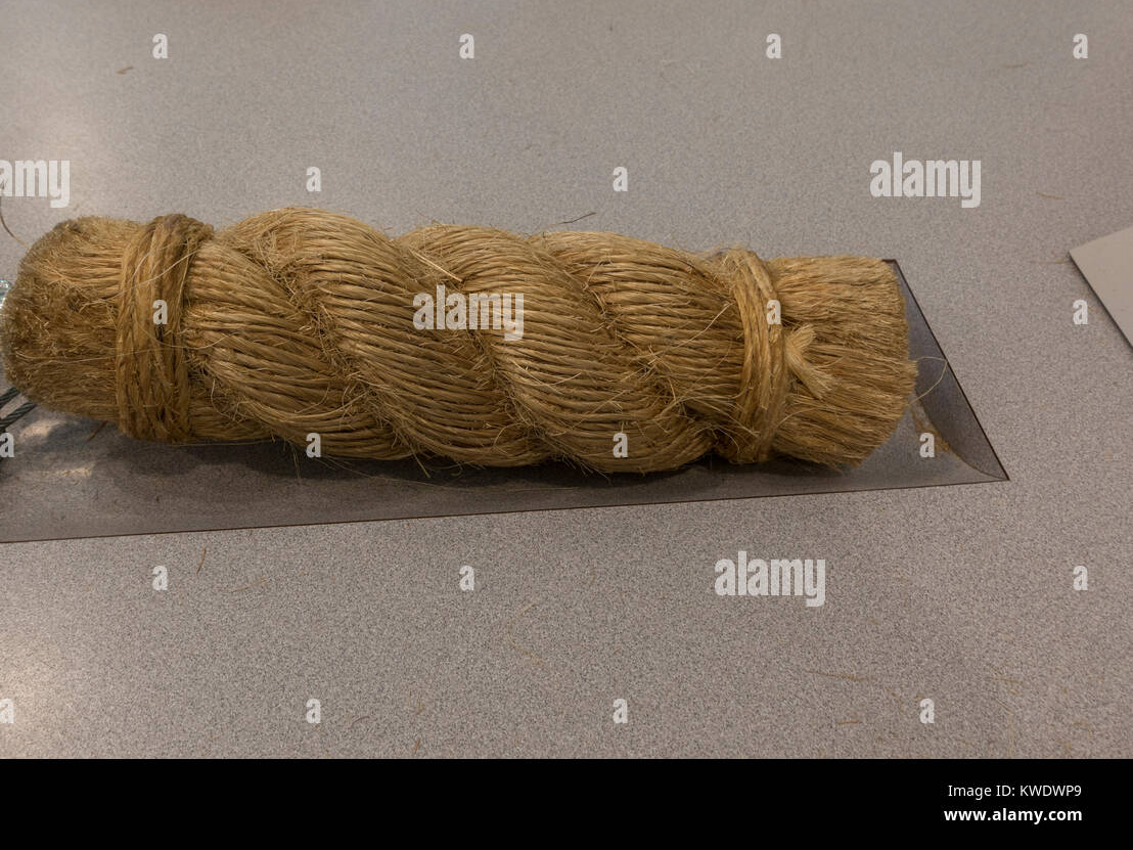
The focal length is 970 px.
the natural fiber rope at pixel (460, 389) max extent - 32.5 centimetres
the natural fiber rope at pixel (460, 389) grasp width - 8.1 centimetres
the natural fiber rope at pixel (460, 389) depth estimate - 34.4 centimetres
